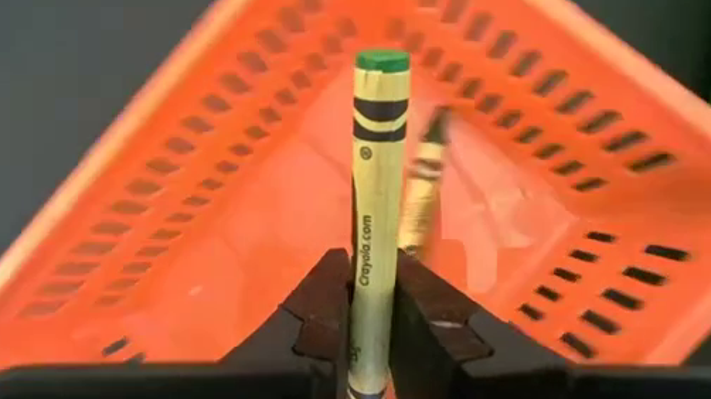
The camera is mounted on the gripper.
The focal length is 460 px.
**Question:** Is the upright yellow-green crayon at (368, 222) or is the orange bin at (228, 181) the farther one from the camera?
**Answer:** the orange bin

**Question:** How far is the orange bin at (228, 181) away from the upright yellow-green crayon at (368, 222), in millimeters?
**Answer:** 74 mm

**Question:** From this vantage point, how far off is point (139, 215), in millimeters?
**Answer:** 118 mm

**Question:** Point (139, 215) and point (704, 3): distance, in millimeters?
**Answer:** 177 mm

**Question:** For this image, determine the depth of point (489, 96). Give it in millimeters.
**Answer:** 131 mm

